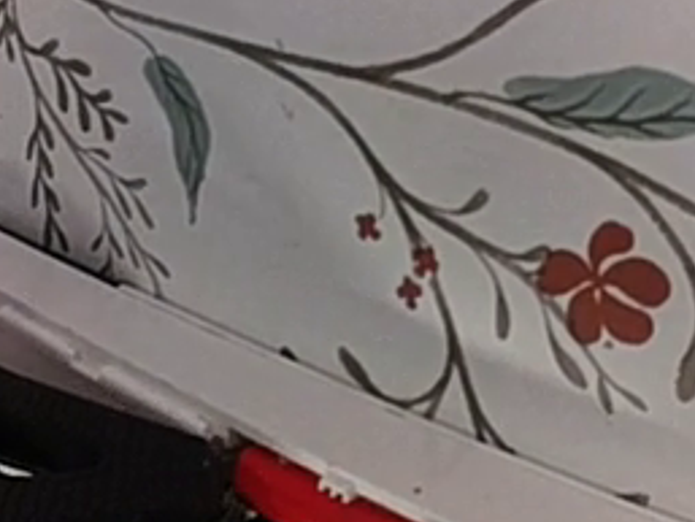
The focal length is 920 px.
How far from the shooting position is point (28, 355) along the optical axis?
0.144 meters

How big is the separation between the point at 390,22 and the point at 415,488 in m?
0.059

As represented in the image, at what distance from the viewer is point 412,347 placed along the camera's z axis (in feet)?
0.403

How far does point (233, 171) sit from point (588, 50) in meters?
0.058

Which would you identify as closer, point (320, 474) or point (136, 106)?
point (320, 474)

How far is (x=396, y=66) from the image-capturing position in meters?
0.117

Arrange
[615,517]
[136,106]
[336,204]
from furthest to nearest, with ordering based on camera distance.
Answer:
[136,106]
[336,204]
[615,517]

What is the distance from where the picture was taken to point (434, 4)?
0.369 ft

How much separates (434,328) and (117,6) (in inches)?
3.04

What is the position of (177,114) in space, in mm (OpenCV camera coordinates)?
(-27, -23, 143)

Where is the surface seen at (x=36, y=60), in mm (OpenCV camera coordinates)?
(-59, -37, 164)

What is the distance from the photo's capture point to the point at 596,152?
0.338 ft

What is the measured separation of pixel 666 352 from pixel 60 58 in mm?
116

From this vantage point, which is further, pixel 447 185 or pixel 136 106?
pixel 136 106

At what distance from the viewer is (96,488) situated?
10.1 cm

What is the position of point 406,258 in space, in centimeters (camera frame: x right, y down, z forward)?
(0.8, 0.0, 12.1)

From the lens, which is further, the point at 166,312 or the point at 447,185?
the point at 166,312

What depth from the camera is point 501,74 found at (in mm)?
109

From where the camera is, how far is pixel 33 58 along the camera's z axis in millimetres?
165

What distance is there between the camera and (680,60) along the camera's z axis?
95 mm

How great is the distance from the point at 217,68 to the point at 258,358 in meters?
0.044

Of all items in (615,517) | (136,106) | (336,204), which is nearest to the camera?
(615,517)
